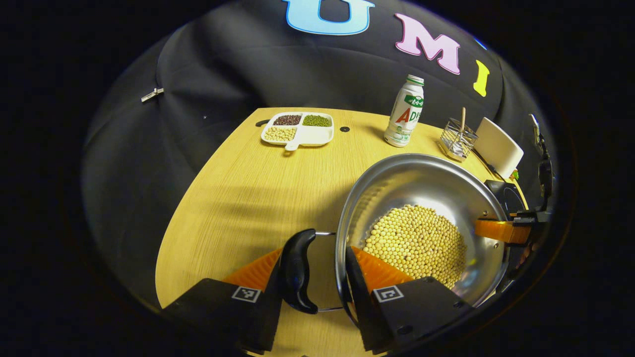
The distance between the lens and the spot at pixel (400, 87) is 45.7 cm.
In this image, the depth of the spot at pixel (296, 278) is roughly 9.4 cm.
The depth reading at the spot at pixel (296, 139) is 31.0 cm.
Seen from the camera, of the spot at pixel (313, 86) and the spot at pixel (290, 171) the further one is the spot at pixel (313, 86).
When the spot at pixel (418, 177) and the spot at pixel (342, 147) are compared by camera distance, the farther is the spot at pixel (342, 147).
